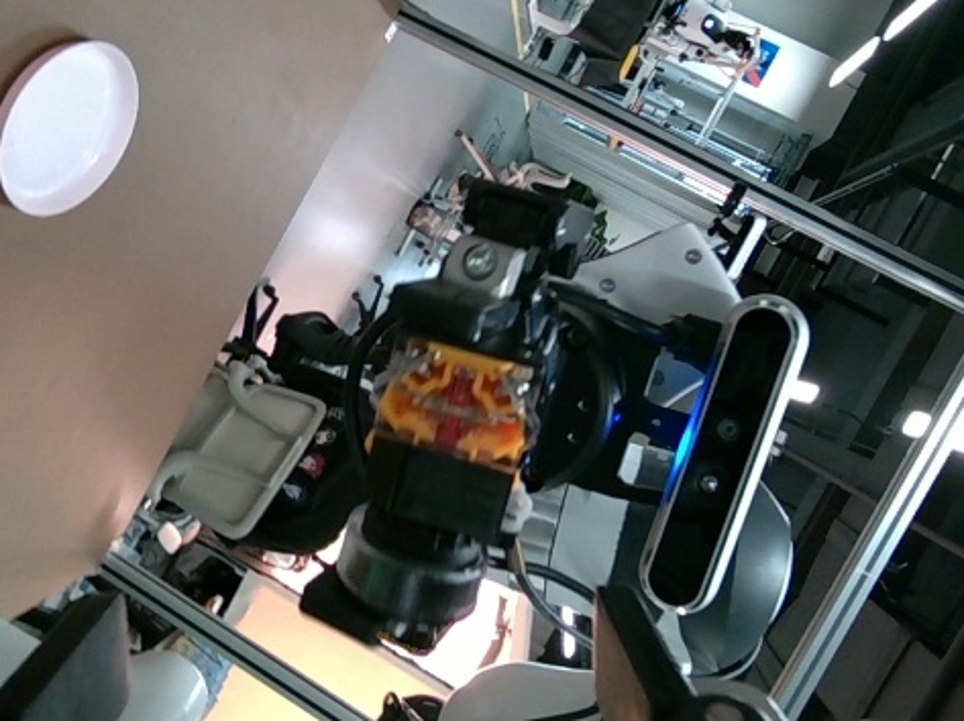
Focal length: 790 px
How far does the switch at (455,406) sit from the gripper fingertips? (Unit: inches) 3.8
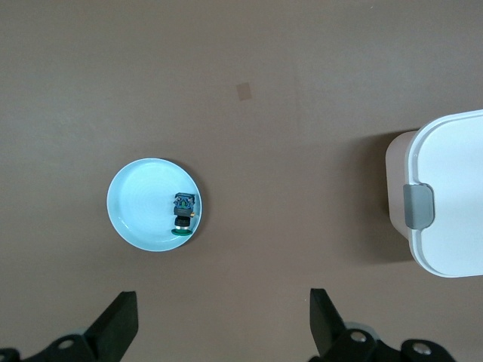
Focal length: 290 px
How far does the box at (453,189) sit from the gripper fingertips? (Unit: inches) 15.1
